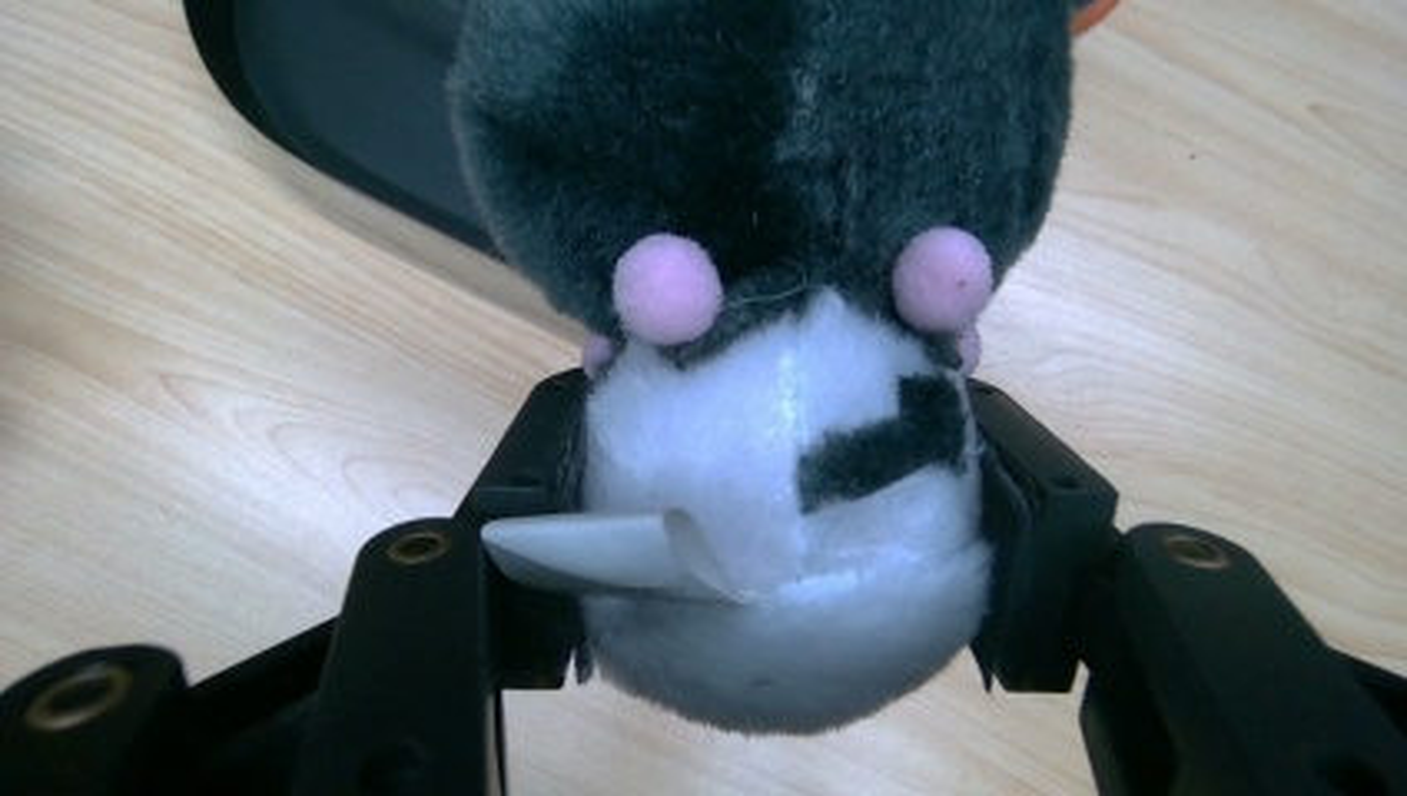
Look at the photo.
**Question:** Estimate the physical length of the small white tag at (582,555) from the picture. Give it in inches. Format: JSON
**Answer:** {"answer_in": 1}

